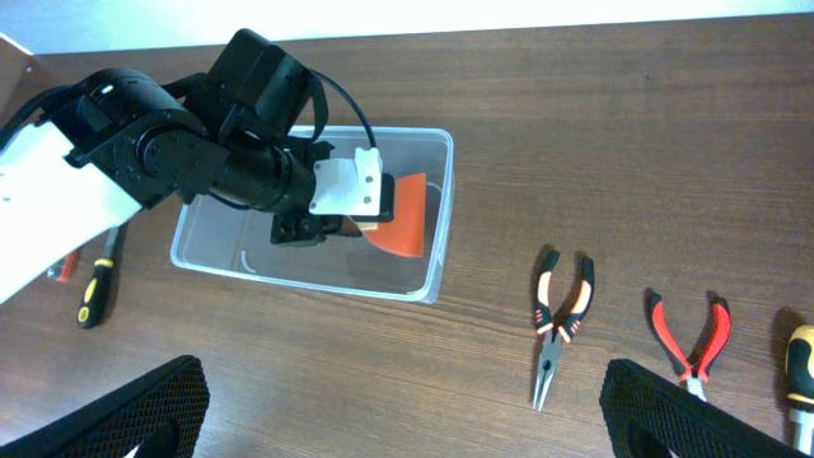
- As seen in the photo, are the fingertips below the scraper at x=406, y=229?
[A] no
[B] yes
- [B]
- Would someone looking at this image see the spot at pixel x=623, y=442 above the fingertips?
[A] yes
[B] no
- [B]
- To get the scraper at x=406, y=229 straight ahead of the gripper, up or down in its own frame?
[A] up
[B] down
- [B]
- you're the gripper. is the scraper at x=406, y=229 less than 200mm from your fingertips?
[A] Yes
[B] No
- [B]
